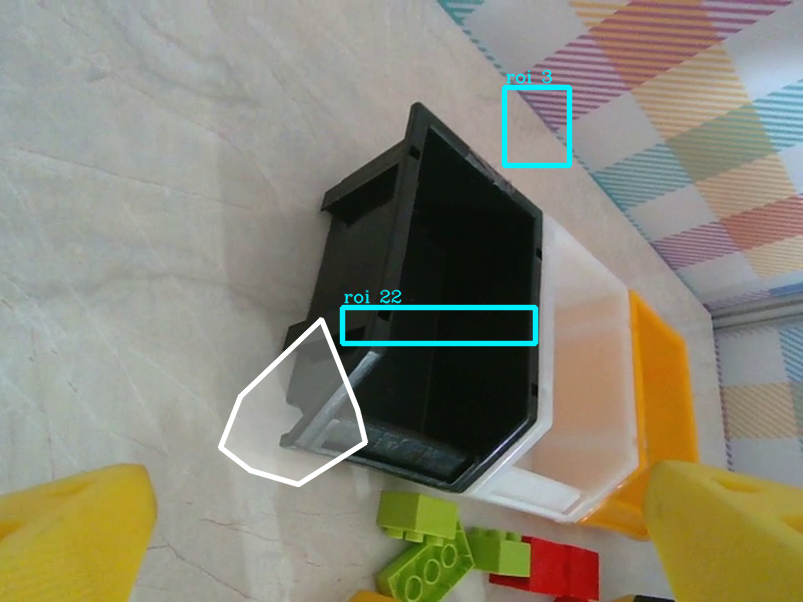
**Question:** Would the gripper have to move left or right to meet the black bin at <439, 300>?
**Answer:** Right.

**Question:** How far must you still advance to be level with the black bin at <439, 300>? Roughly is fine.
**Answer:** 10 in.

